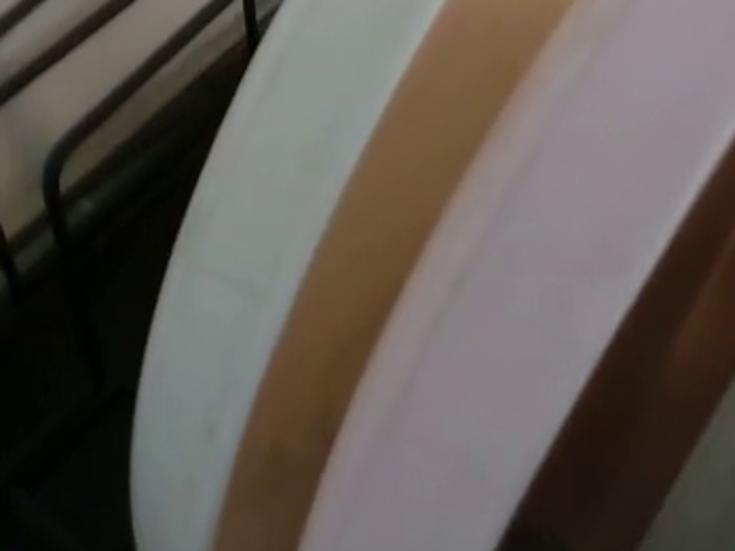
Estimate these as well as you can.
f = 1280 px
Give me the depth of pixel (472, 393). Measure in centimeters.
Approximately 10.4 cm.
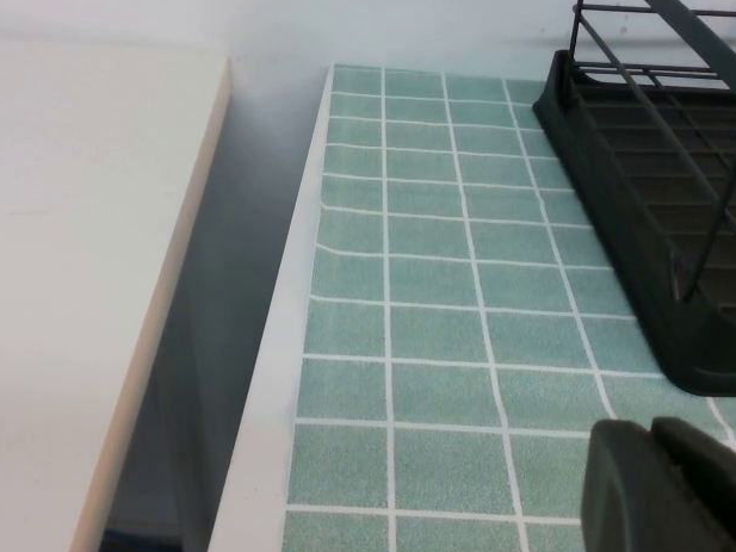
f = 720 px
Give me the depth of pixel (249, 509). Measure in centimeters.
Approximately 27.0 cm.
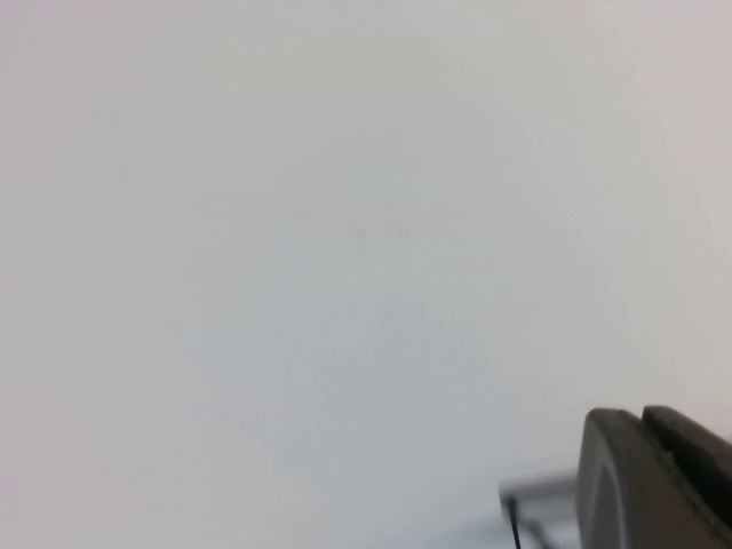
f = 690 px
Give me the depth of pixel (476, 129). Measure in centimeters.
Approximately 50.7 cm.
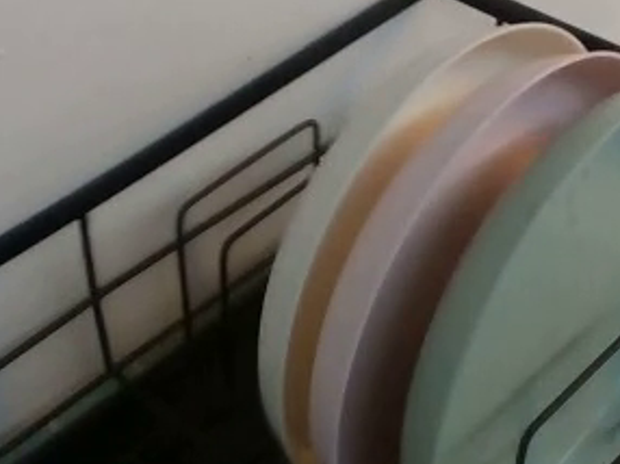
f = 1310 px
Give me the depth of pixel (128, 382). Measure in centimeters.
Approximately 60.6 cm.
